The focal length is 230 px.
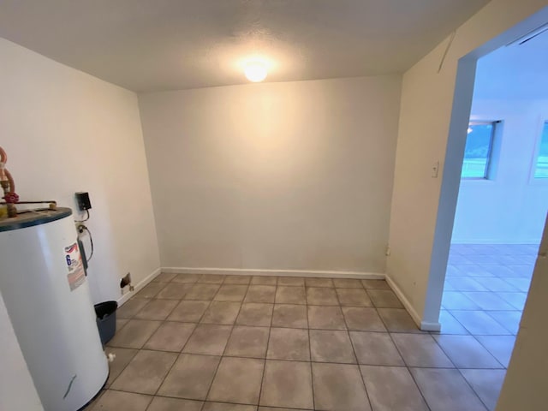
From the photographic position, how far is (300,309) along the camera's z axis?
88.7 inches

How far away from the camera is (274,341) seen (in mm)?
1853

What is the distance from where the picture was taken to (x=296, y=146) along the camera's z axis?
100 inches

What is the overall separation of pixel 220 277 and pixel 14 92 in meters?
2.43

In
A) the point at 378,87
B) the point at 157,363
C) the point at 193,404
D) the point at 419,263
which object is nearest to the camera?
the point at 193,404

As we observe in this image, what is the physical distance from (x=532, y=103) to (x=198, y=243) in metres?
5.32

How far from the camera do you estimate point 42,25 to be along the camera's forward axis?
1.30 metres

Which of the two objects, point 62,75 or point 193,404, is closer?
point 193,404

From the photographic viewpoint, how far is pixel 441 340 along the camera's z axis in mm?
1826

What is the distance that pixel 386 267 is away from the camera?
271 cm

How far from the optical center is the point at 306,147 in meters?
2.54

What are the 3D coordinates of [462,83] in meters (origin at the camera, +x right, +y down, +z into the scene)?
(1.26, -0.82, 1.51)

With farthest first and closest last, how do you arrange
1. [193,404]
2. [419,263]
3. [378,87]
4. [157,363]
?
[378,87] > [419,263] > [157,363] > [193,404]

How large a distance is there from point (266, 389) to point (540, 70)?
4.10 meters

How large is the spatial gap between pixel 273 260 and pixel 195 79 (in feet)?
7.23

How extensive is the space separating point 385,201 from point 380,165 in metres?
0.41

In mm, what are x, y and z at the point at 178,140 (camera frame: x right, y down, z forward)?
(-1123, -760, 2662)

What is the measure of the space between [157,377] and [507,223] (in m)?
5.23

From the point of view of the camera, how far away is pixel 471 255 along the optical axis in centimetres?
338

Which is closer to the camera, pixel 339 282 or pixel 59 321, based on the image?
pixel 59 321

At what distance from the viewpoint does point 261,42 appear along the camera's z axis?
159 cm

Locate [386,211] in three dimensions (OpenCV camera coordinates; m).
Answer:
(1.29, 0.07, 2.60)
